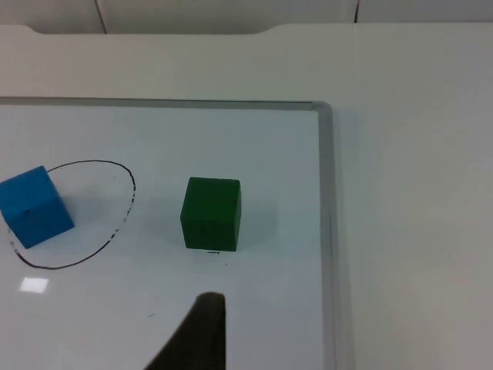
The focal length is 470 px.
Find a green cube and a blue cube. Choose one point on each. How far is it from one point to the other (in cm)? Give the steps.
Green cube: at (212, 213), depth ≈ 41.2 cm
Blue cube: at (31, 205), depth ≈ 42.9 cm
Gap in the image plane ≈ 16.4 cm
Depth gap = 42.9 − 41.2 = 1.7 cm
Distance = √(gap in the image plane² + depth gap²) = √(16.4² + 1.7²) = 16.5 cm
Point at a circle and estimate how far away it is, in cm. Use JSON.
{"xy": [115, 232], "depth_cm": 46.9}
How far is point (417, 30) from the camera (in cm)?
68.2
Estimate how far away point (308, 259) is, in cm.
43.5
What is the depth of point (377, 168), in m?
0.510
